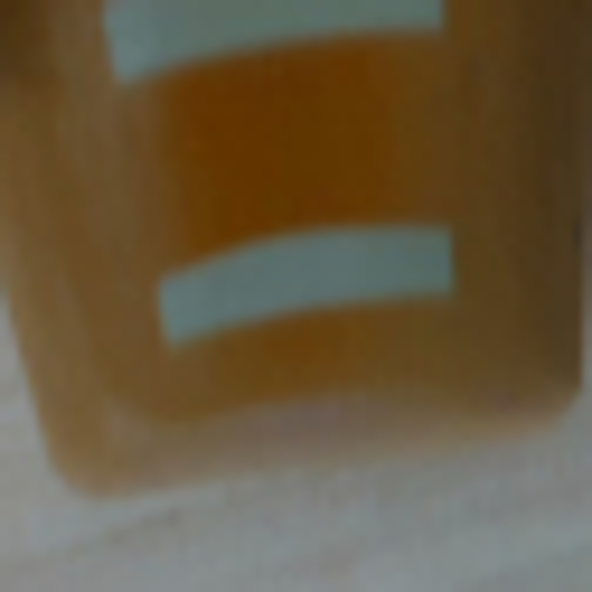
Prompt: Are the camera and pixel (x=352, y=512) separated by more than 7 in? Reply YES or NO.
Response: NO

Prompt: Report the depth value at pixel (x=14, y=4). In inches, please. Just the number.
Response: 3.3

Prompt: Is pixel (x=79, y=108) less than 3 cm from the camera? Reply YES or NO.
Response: NO

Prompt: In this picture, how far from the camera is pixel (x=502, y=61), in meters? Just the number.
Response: 0.085

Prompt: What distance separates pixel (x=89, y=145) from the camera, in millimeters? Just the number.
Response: 86

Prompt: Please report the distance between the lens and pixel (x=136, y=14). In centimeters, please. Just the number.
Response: 8.1

